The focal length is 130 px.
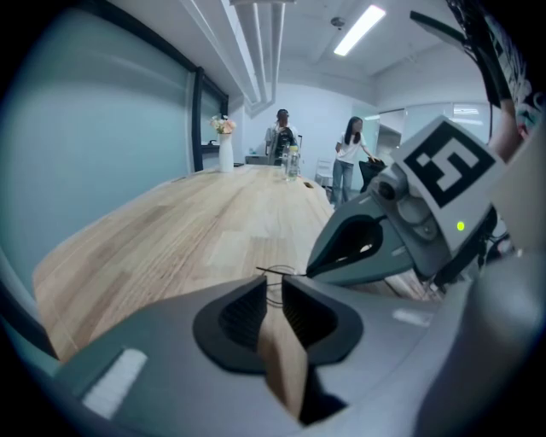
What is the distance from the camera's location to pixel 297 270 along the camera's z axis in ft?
0.56

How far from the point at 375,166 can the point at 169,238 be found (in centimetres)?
213.9

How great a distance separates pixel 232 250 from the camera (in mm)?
195

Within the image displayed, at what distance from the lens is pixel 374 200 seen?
99 millimetres

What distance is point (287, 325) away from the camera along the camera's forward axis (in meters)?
0.11

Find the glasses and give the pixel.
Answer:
[275, 287]

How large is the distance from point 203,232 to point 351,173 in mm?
2279

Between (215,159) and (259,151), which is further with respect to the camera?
(259,151)

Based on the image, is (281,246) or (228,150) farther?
(228,150)

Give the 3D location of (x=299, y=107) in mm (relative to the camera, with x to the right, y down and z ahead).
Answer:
(562, -2566, 2510)

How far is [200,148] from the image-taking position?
116.8cm

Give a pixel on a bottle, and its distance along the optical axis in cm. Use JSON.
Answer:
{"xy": [292, 161], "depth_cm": 59.9}

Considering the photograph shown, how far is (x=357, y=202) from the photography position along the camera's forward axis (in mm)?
114

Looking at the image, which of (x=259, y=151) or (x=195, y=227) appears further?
(x=259, y=151)

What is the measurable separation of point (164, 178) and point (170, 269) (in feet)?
3.50

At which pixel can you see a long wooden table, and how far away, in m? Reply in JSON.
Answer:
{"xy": [196, 230], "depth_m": 0.229}

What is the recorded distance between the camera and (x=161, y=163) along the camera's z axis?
2.501 ft

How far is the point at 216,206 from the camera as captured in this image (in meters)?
0.33

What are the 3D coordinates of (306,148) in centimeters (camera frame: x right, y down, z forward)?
(75.8, -167.1, 295.3)

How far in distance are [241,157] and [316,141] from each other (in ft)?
6.40
